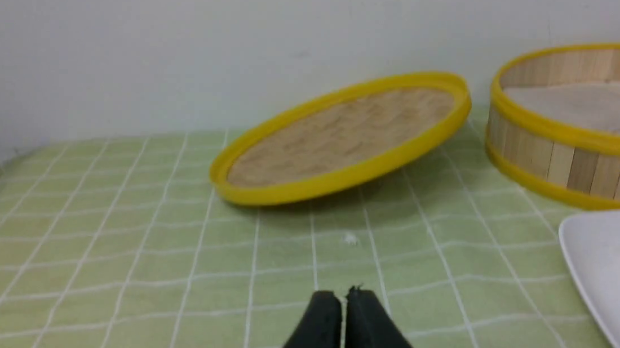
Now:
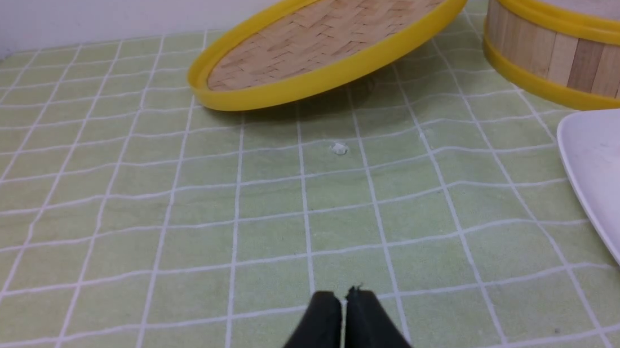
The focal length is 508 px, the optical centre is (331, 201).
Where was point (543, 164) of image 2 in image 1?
[546, 260]
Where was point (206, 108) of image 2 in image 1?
[224, 201]
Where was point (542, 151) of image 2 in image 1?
[545, 248]
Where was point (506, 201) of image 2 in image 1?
[512, 296]
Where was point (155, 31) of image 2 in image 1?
[180, 128]
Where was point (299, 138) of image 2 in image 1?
[312, 230]
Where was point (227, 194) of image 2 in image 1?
[242, 282]
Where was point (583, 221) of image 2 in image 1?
[586, 317]
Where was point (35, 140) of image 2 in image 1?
[61, 227]
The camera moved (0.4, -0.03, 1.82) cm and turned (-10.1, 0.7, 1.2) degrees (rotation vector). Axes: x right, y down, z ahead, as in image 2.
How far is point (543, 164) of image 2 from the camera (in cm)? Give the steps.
Match in image 1: (546, 260)
Lens distortion: small
With the camera's turn undone = (546, 260) rotated by (10.1, -0.7, -1.2) degrees = (538, 166)
Disparity in x = 538 − 543 = -5 px, too small to triangulate
Depth by eye ≈ 36.4 cm
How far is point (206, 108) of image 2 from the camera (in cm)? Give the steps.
Match in image 1: (224, 201)
Lens distortion: small
With the camera's turn undone = (224, 201) rotated by (10.1, -0.7, -1.2) degrees = (215, 113)
Disparity in x = 215 − 206 = 9 px, too small to triangulate
Depth by eye ≈ 45.8 cm
